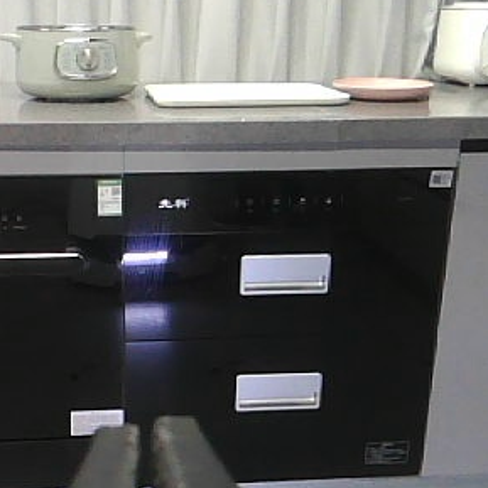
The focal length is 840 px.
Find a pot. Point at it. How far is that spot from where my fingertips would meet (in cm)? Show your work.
Where the fingertips would meet: at (141, 475), depth ≈ 12.0 cm
Pot: at (66, 61), depth ≈ 156.9 cm
Ahead = object depth - fingertip depth = 156.9 - 12.0 = 144.9 cm
Right of the fingertips ≈ -13.8 cm
Down from the fingertips ≈ -41.5 cm
Straight-line distance = √(ahead² + right² + down²) = √(144.9² + (-13.8)² + (-41.5)²) = 151.4 cm
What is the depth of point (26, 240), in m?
1.46
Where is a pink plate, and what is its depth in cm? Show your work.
Position in the image: (392, 90)
Edges: (340, 89), (429, 89)
Span in pixels = 429 - 340 = 89 px
True span ≈ 17.0 cm
Depth = focal length · true span / span in pixels = 840 · 17.0 / 89 = 160.4 cm
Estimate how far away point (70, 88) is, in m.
1.59
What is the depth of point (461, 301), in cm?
157.4
